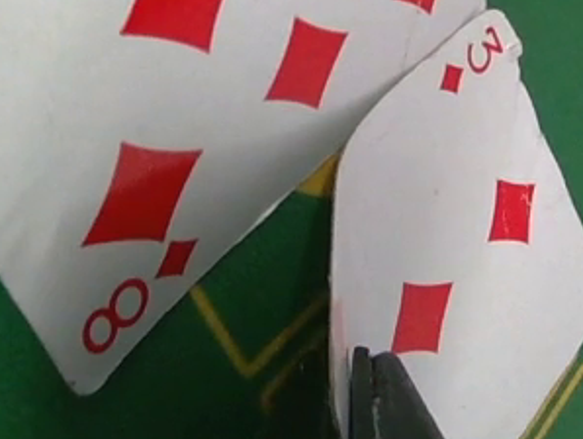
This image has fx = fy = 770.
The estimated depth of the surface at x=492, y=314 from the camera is 4.7 inches.
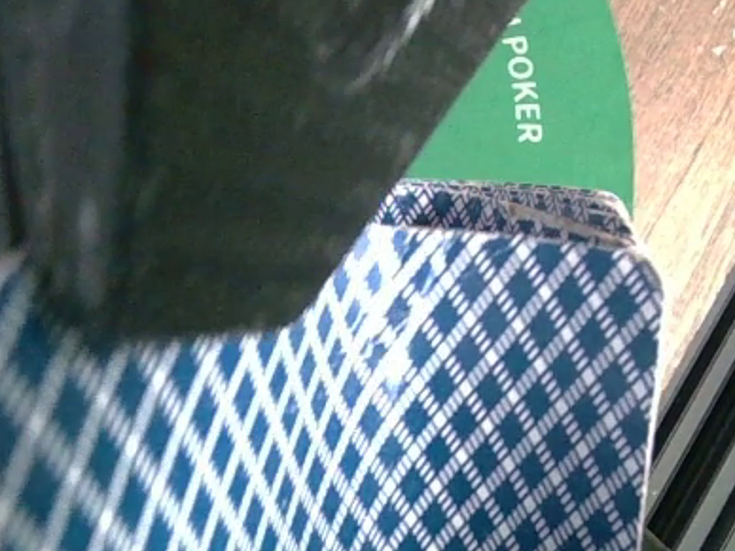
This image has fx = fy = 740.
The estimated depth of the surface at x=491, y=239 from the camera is 2.8 inches.
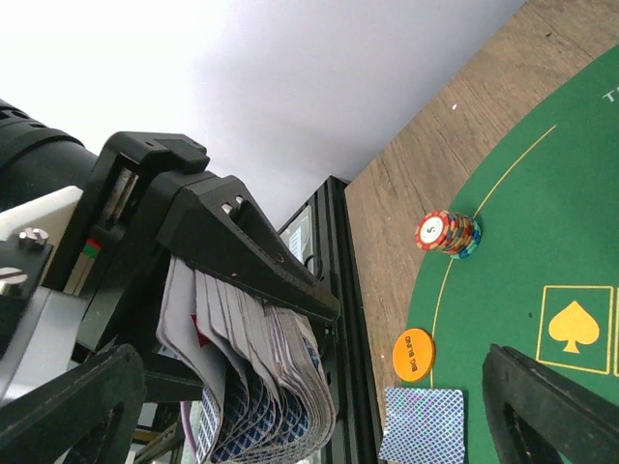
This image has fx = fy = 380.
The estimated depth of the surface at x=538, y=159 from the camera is 12.8 inches.
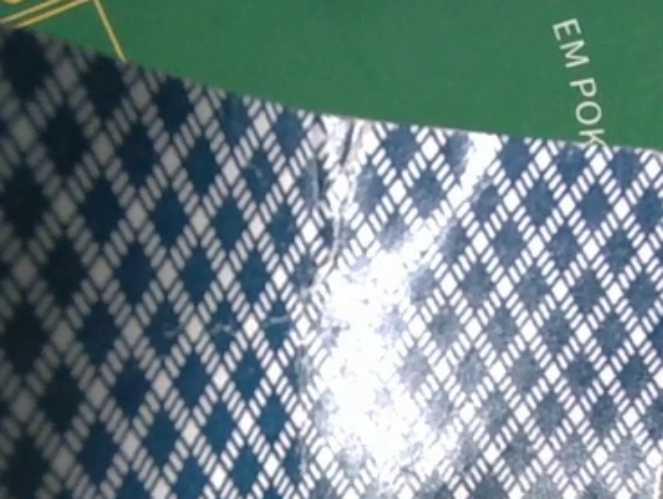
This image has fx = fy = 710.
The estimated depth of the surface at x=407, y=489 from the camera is 1.9 inches.
